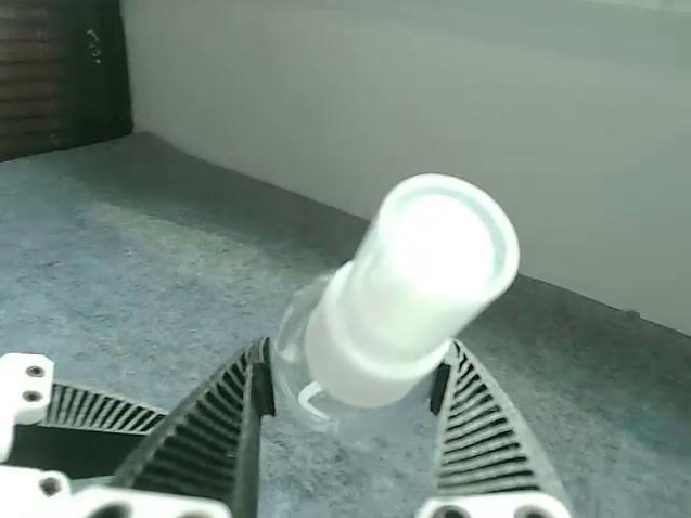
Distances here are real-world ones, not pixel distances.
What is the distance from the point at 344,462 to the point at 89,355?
18.8 centimetres

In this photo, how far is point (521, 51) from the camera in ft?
1.339

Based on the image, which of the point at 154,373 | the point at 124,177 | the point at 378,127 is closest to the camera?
the point at 154,373

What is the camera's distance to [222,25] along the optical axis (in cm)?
58.2

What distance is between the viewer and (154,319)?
376mm

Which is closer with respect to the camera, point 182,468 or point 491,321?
point 182,468

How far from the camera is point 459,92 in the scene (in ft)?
1.478

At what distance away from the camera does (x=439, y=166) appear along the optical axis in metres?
0.490

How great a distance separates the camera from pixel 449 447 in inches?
3.54

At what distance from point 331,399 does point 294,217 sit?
453 millimetres

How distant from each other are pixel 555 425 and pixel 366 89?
1.180 ft

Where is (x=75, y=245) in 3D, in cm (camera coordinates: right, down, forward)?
(-24.9, -1.3, 45.9)

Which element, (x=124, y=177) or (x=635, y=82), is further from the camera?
(x=124, y=177)

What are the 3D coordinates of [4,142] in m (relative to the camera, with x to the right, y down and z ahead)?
(-0.424, -0.145, 0.619)

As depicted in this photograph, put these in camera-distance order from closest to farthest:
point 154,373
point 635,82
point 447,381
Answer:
point 447,381, point 154,373, point 635,82

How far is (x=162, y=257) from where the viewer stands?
0.454 m

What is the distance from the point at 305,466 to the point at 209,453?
8.17 inches

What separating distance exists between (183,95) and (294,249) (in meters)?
0.322

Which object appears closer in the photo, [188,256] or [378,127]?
[188,256]

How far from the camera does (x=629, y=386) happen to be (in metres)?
0.354

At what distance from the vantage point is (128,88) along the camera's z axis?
0.714m

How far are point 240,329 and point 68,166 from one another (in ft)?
1.316

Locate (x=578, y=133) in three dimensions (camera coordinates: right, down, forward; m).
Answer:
(0.195, -0.105, 0.407)
